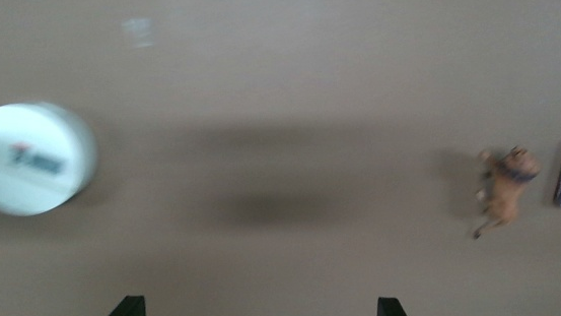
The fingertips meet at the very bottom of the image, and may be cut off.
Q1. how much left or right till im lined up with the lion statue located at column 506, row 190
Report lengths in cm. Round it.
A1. 26 centimeters to the right to line up with the lion statue located at column 506, row 190.

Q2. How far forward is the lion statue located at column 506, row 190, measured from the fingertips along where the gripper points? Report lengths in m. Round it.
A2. I'd say 0.28 meters.

